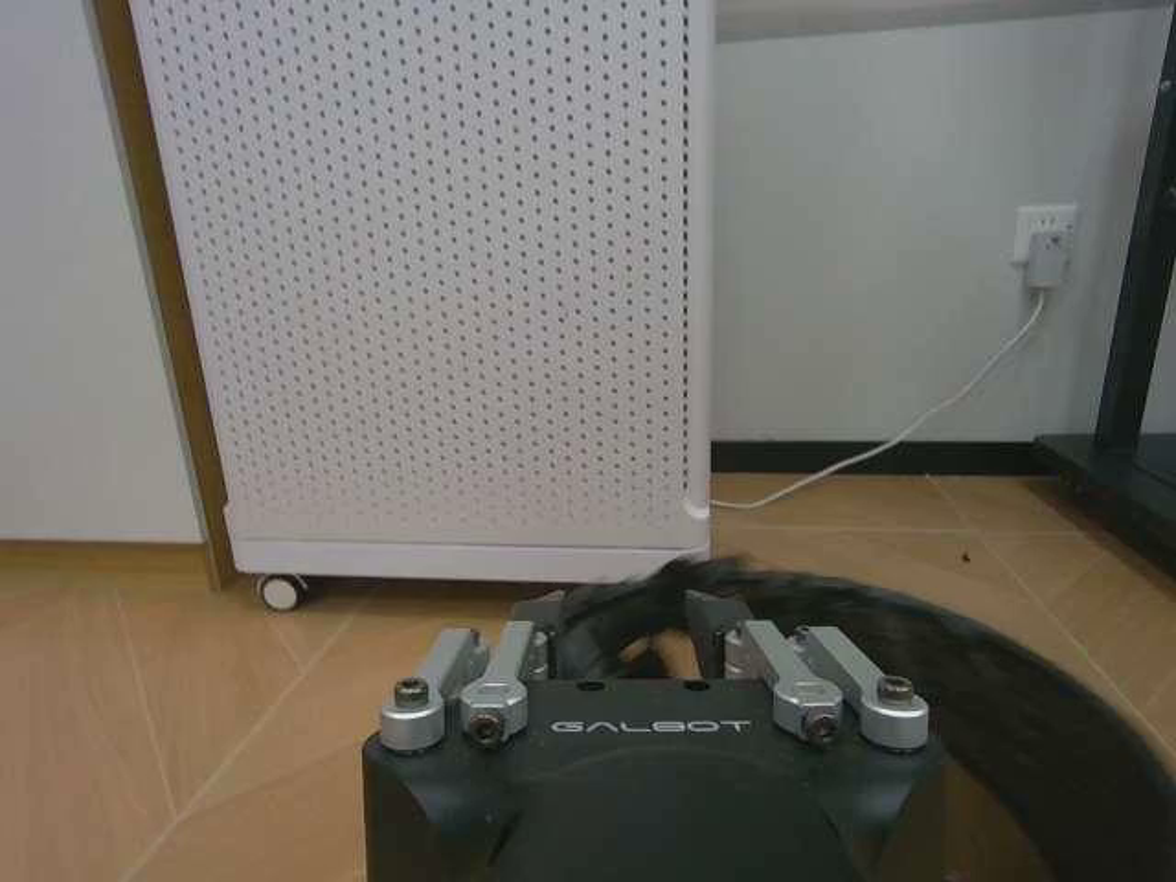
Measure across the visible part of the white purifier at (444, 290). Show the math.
Physical size ≈ 54.7 cm
Endpoints: (188, 290), (710, 290)
Apparent size = 710 − 188 = 522 px
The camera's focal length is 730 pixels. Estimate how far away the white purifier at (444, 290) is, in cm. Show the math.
Distance = focal length × physical size / apparent size = 730 × 54.7 / 522 = 76.5 cm
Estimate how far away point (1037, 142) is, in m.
1.070
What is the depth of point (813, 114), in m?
1.101
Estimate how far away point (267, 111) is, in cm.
69.6
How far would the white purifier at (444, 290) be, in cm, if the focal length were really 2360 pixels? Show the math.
Distance = focal length × physical size / apparent size = 2360 × 54.7 / 522 = 247.3 cm
